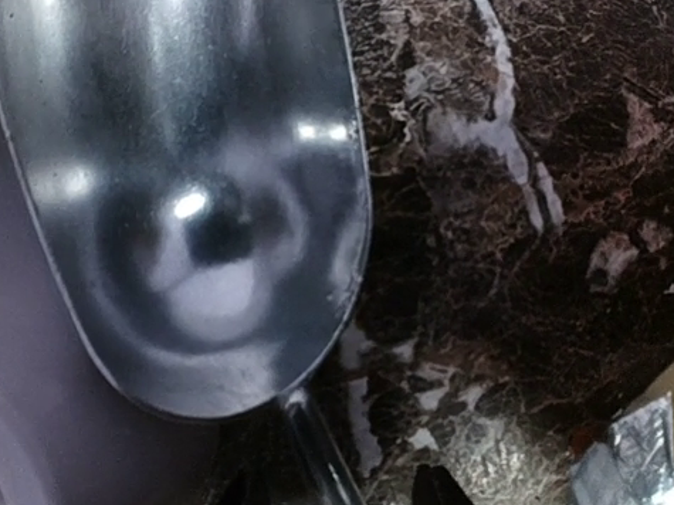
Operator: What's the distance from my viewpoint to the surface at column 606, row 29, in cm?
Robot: Roughly 10.3cm.
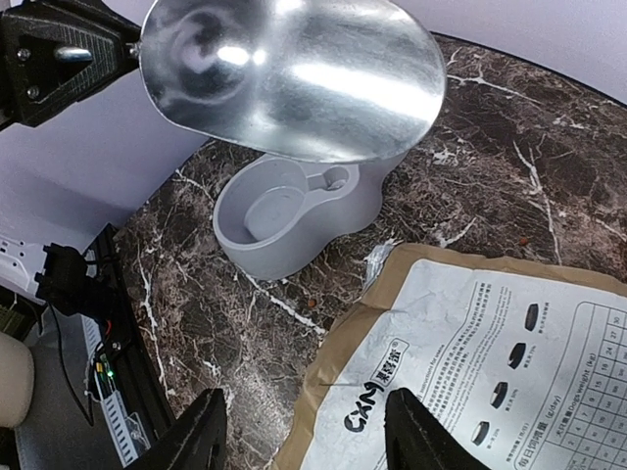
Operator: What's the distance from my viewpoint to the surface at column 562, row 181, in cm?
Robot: Roughly 29.5cm.
